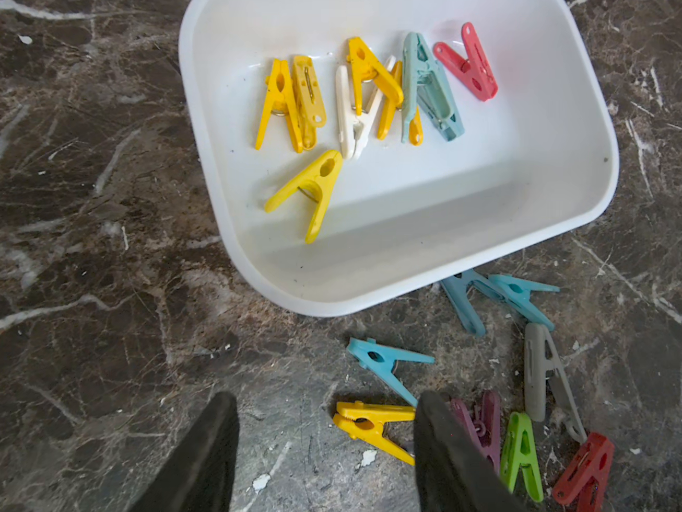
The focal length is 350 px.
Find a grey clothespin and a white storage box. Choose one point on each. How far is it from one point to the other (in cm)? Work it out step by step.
Grey clothespin: pixel (539, 363), depth: about 23.7 cm
White storage box: pixel (438, 206), depth: about 24.8 cm
Offset in the image plane: about 11.9 cm
Depth offset = 24.8 - 23.7 = 1.1 cm
Distance = sqrt(offset in the image plane^2 + depth offset^2) = sqrt(11.9^2 + 1.1^2) = 12.0 cm
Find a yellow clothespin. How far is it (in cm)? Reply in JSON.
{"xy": [362, 419], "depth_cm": 20.8}
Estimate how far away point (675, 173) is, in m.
0.329
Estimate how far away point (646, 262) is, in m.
0.299
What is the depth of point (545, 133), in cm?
25.5
